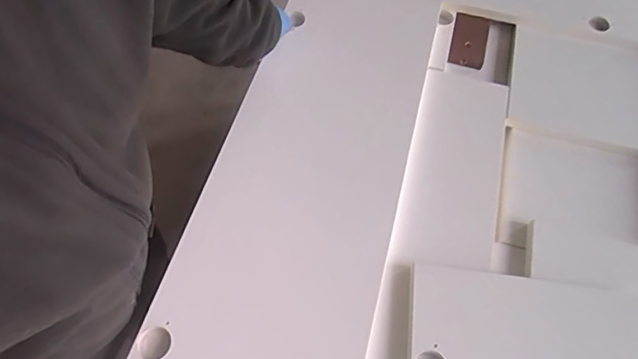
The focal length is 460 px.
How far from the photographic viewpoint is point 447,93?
72.2cm

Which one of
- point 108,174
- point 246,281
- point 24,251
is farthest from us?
point 246,281

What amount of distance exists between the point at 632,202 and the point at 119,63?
2.287ft

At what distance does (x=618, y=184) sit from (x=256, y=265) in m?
0.537

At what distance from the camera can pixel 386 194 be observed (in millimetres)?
623

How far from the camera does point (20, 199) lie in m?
0.202

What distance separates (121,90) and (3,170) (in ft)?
0.365

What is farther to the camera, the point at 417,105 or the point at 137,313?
the point at 417,105

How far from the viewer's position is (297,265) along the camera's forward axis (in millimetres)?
617

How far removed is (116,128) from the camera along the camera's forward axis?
10.99 inches

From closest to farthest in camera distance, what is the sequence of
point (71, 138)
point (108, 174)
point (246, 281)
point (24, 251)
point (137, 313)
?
1. point (24, 251)
2. point (71, 138)
3. point (108, 174)
4. point (137, 313)
5. point (246, 281)

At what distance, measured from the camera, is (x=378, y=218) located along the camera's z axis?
608 millimetres

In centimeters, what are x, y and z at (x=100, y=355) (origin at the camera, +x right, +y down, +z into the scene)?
(-23.1, 18.6, 48.4)

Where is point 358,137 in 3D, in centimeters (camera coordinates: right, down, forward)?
(6.1, -6.4, 71.7)

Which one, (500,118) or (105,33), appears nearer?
(105,33)

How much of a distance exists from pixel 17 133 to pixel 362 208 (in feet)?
1.562

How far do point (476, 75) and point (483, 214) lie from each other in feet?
0.809

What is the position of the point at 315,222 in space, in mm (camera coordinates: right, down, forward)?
(-4, 62, 657)

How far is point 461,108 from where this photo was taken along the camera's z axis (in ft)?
2.302

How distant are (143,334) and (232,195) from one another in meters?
0.261

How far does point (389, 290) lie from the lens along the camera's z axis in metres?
0.567

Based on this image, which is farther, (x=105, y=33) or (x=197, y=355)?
(x=197, y=355)

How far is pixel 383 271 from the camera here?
0.560 metres
